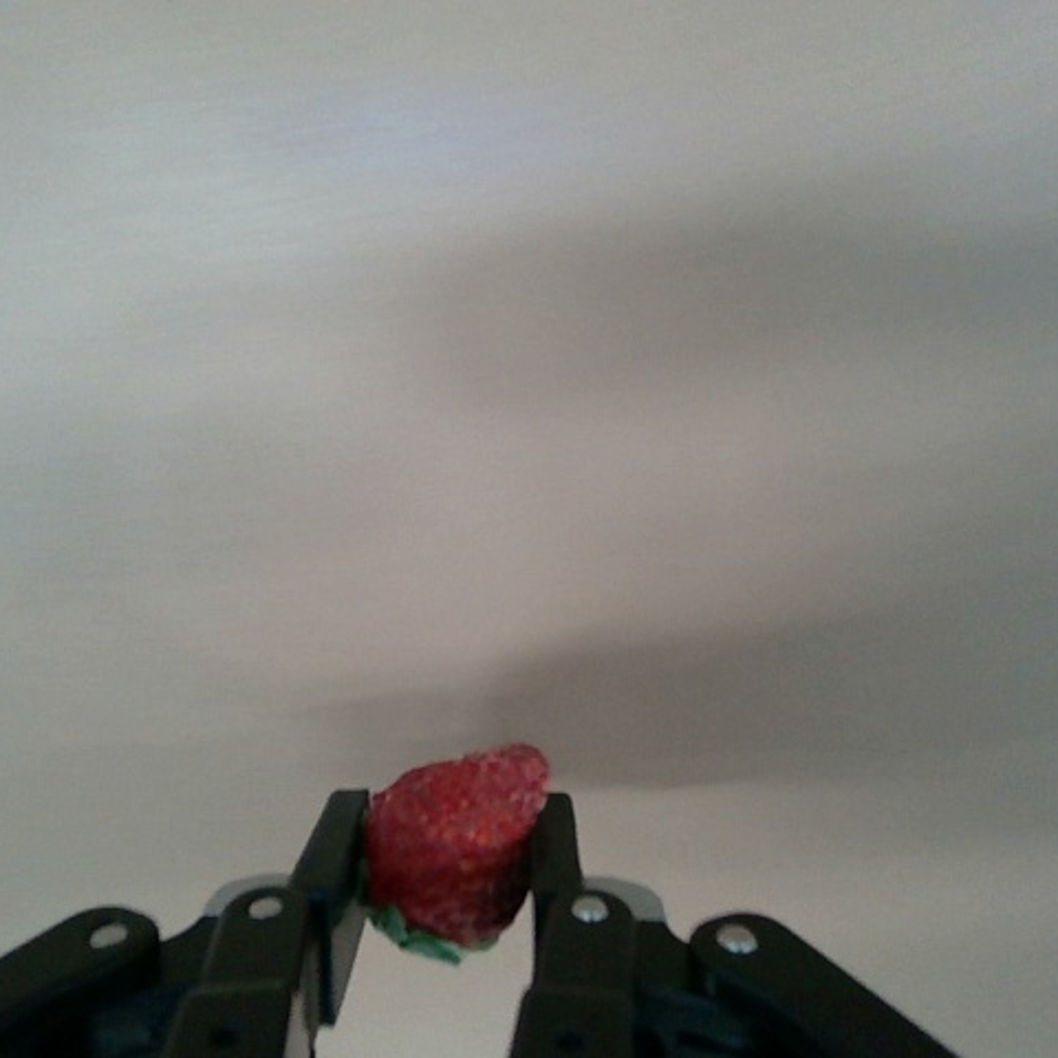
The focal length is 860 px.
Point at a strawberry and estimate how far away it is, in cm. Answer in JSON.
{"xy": [452, 825], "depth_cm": 13.6}
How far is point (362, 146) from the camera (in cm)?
15.0
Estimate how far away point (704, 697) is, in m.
0.18
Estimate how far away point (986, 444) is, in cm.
15.9
